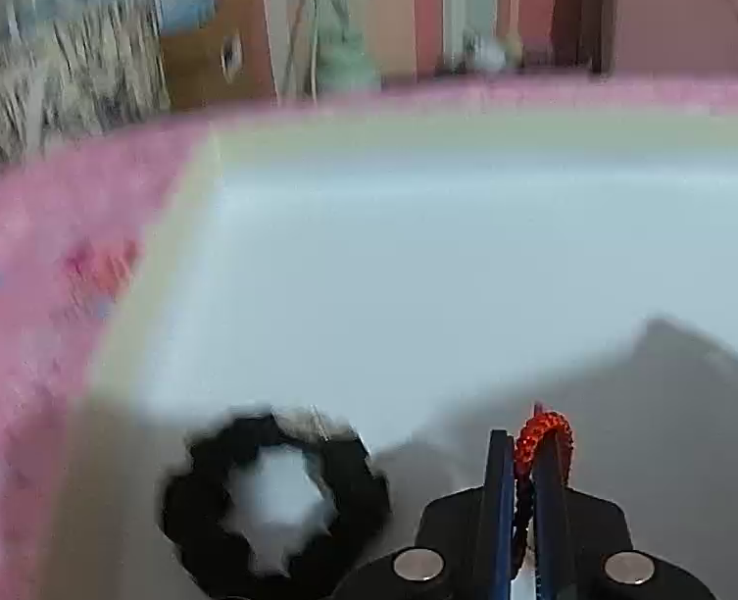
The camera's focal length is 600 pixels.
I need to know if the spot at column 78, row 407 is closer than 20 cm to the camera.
yes
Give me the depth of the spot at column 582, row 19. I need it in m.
Around 0.879 m.
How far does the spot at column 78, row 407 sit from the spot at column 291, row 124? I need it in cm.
My estimate is 15.7 cm.
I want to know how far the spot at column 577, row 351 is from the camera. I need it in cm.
It's about 19.1 cm away.
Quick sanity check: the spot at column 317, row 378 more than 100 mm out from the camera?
yes
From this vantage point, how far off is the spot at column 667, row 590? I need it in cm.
Depth: 6.4 cm.
